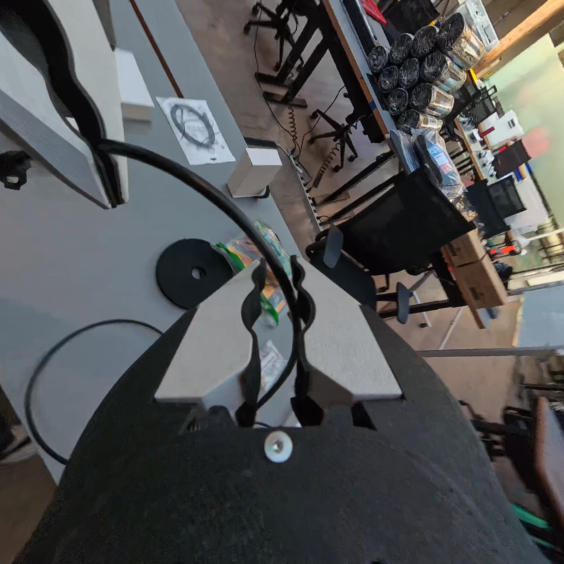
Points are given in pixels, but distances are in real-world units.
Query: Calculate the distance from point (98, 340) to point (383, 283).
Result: 8.0 ft
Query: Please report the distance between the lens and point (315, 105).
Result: 8.5 ft
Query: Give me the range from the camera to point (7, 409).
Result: 2.0 ft
